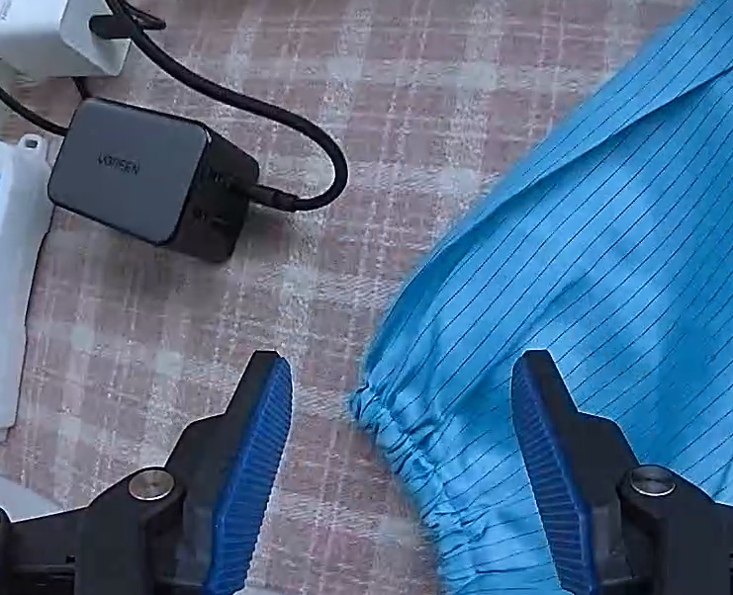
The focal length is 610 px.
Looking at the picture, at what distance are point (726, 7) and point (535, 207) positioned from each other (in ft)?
0.31

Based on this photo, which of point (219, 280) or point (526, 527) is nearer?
point (526, 527)

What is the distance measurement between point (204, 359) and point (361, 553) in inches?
3.33

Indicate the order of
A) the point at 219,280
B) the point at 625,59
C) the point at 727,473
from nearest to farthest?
the point at 727,473 < the point at 625,59 < the point at 219,280

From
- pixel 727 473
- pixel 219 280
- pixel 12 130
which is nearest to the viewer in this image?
pixel 727 473

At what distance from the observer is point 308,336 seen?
0.20m

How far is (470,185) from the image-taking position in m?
0.19

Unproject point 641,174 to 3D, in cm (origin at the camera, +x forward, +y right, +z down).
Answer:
(16.4, 8.1, -3.5)

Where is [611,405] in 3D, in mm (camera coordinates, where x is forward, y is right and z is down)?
(163, 69, 33)

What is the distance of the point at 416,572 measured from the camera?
0.18m

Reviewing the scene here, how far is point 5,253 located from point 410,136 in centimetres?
16.8

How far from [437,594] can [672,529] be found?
0.424ft

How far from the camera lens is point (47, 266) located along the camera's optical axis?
233 millimetres

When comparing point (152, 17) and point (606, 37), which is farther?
point (152, 17)

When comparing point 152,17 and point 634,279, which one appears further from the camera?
point 152,17

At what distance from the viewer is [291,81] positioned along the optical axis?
209mm

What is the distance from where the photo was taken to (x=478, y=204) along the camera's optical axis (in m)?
0.17

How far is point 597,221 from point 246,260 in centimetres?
11.6

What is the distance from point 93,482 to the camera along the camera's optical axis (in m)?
0.22

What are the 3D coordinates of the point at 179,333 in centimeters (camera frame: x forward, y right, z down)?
(21.1, -6.7, 1.4)

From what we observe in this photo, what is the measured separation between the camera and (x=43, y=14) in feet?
0.61

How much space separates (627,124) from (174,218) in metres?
0.13

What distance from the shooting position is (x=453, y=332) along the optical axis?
0.17m
